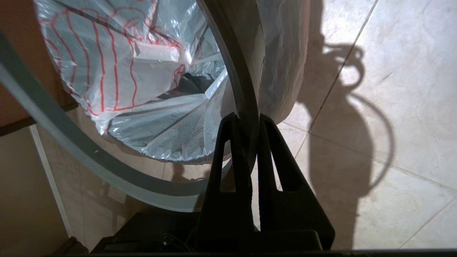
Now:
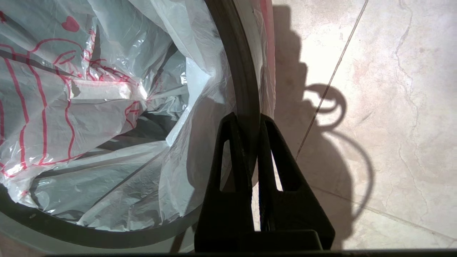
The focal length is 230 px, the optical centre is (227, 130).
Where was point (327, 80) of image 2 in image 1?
[352, 41]
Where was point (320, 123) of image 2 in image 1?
[342, 83]
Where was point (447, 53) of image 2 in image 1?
out of view
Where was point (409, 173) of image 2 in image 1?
[423, 130]
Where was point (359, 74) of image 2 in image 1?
[383, 35]
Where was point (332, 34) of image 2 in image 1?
out of view
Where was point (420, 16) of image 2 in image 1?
out of view
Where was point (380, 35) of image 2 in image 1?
out of view
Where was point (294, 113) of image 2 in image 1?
[318, 72]
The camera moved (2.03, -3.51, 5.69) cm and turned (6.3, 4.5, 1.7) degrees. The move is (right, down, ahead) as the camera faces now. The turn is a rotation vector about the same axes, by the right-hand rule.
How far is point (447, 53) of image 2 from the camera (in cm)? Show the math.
Match in image 1: out of view, so can't triangulate
Estimated depth ≈ 30.3 cm
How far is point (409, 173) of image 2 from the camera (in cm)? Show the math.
Match in image 1: (423, 130)
Lens distortion: too large to triangulate
Estimated depth ≈ 36.7 cm
